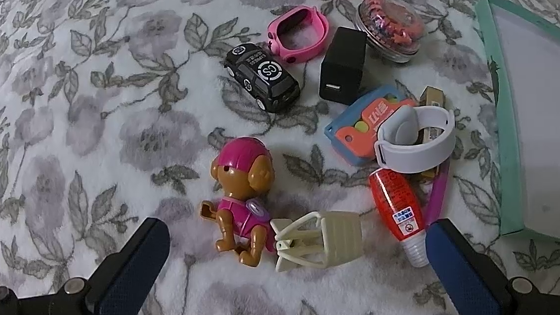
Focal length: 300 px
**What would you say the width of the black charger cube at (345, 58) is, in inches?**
1.2 inches

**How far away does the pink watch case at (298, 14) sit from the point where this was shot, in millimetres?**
276 millimetres

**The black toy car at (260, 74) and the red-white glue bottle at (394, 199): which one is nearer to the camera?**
The red-white glue bottle

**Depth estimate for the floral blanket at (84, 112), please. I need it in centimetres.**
23.5 centimetres

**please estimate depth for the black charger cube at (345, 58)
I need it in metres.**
0.219 metres

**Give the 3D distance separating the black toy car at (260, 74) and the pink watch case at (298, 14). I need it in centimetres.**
9.1 centimetres

